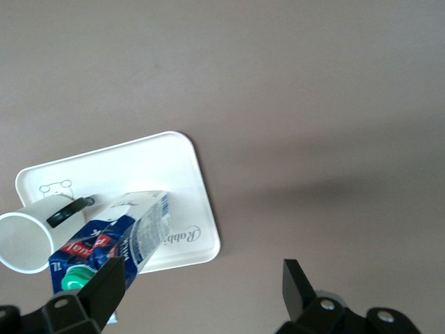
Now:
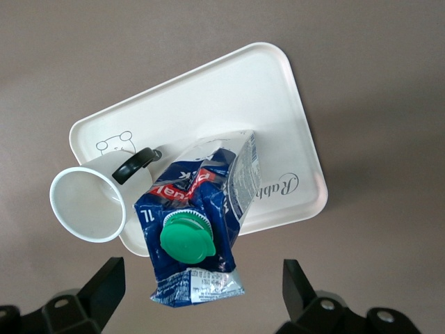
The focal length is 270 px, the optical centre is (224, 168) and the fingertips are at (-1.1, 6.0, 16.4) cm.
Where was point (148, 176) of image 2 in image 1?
[81, 218]
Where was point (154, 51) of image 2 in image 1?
[95, 123]
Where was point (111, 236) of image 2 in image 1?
[40, 268]
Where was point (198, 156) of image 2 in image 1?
[111, 217]
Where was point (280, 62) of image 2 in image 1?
[187, 147]
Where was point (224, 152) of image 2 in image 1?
[125, 219]
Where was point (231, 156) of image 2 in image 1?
[130, 222]
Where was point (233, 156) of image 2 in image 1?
[132, 221]
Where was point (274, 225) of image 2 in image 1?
[180, 265]
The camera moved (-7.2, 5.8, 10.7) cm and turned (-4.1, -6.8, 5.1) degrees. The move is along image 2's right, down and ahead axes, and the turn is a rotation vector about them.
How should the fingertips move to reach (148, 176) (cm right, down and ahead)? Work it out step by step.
Match in image 1: (81, 218)
Lens distortion: small
Without the rotation = (81, 218) rotated by (4.1, 6.8, -5.1) degrees = (125, 207)
Shift in y = 207 - 176 = 31 px
Pixels from centre = 207 - 168 = 39 px
Depth = (focal length · move down - pixels from centre · move ahead) / shift = (270 · 5.8 - 39 · 10.7) / 31 = (1566 - 417.3) / 31 = 1148.7 / 31 = 37.1 cm
Right of the camera = (x - centre x) · depth / focal length = (148 - 224) · 37.1 / 270 = -10.4 cm
Down from the camera = (y - centre y) · depth / focal length = (176 - 168) · 37.1 / 270 = 1.1 cm
Offset = (right, down, depth) - fingertips = (-10.4, 1.1, 37.1) - (-1.1, 6.0, 16.4) = (-9.3, -4.9, 20.7) cm
If I closed now, would that point be between the fingertips? no
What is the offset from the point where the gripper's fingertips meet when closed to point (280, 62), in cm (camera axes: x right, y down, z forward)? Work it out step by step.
Match in image 1: (187, 147)
Lens distortion: small
Without the rotation = (187, 147) rotated by (4.1, 6.8, -5.1) degrees = (217, 130)
Shift in y = 130 - 62 = 68 px
Pixels from centre = 130 - 168 = -38 px
Depth = (focal length · move down - pixels from centre · move ahead) / shift = (270 · 5.8 - (-38) · 10.7) / 68 = (1566 - (-406.6)) / 68 = 1972.6 / 68 = 29.0 cm
Right of the camera = (x - centre x) · depth / focal length = (280 - 224) · 29.0 / 270 = 6.0 cm
Down from the camera = (y - centre y) · depth / focal length = (62 - 168) · 29.0 / 270 = -11.4 cm
Offset = (right, down, depth) - fingertips = (6.0, -11.4, 29.0) - (-1.1, 6.0, 16.4) = (7.1, -17.4, 12.6) cm
If I closed now, would that point be between the fingertips? no
